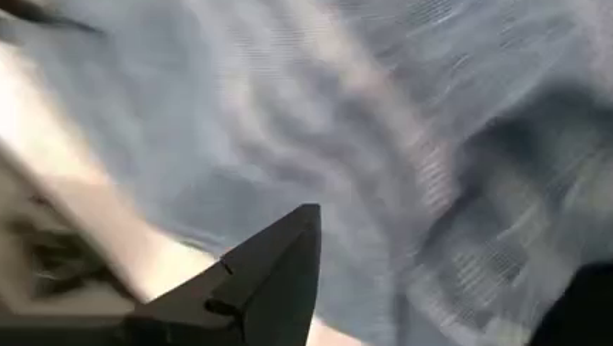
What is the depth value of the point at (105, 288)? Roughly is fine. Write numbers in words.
Three hundred eighty millimetres

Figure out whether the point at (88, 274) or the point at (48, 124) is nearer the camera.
The point at (88, 274)

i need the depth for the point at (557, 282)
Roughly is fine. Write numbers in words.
Seventy-five millimetres

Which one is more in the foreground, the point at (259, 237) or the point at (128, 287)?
The point at (259, 237)

